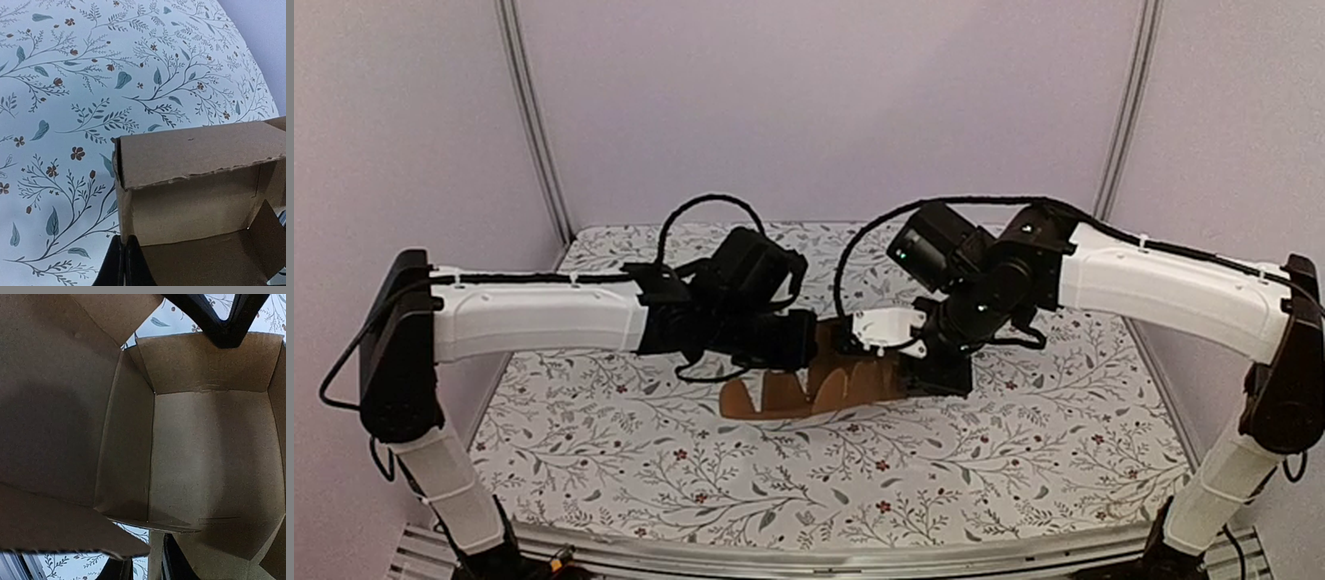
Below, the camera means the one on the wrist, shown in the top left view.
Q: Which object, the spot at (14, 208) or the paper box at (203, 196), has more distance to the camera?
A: spot at (14, 208)
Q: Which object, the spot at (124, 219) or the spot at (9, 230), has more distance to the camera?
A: spot at (9, 230)
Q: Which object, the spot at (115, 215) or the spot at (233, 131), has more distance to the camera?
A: spot at (115, 215)
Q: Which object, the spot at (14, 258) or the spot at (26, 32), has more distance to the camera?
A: spot at (26, 32)
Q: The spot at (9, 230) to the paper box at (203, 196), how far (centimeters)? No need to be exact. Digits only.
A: 19
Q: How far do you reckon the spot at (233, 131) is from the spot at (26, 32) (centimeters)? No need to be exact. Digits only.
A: 28
